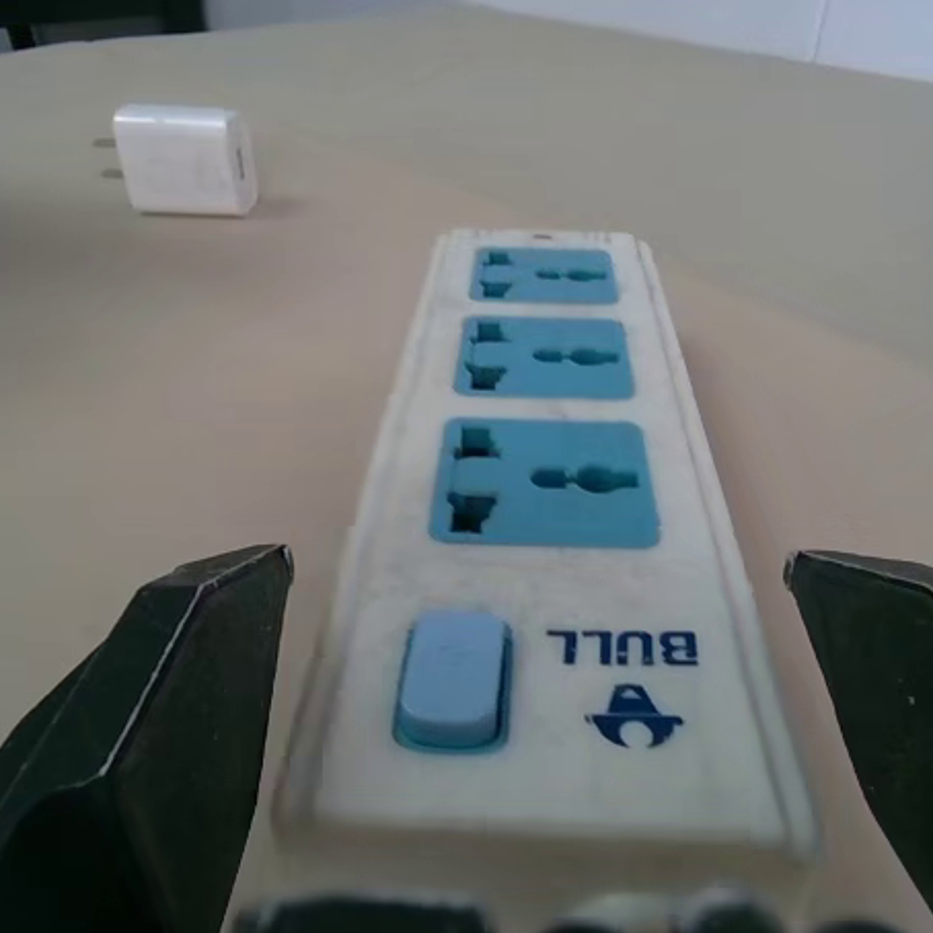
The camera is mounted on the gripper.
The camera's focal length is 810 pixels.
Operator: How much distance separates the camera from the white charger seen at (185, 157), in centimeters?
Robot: 29.4 cm.
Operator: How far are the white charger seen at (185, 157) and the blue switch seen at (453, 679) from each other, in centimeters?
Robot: 27.4 cm.
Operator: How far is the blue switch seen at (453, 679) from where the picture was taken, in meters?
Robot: 0.085 m.
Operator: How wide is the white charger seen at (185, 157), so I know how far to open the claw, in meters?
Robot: 0.049 m.
